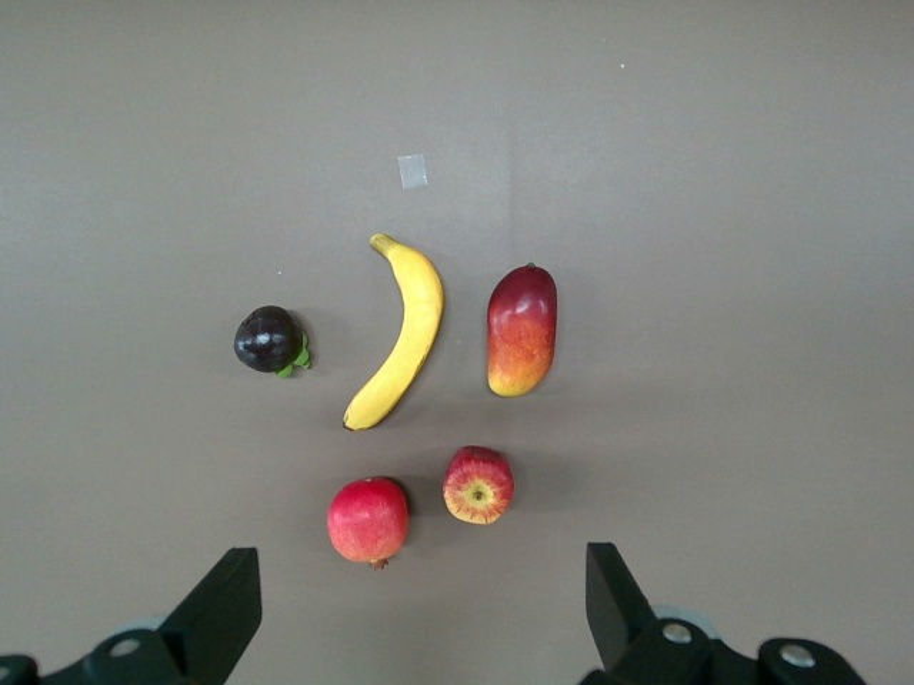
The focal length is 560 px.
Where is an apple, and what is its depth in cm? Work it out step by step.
Location: (477, 487)
Edge pixels: (478, 447), (478, 524)
Size in the image = 524 - 447 = 77 px
Real size ≈ 7.1 cm
Depth = focal length × real size / size in the image = 560 × 7.1 / 77 = 51.6 cm
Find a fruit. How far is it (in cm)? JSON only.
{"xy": [369, 521], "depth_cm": 50.6}
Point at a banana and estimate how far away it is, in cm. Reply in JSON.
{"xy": [402, 337], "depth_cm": 51.4}
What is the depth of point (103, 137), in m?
0.534
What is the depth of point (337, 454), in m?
0.568
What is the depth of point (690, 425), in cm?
54.7
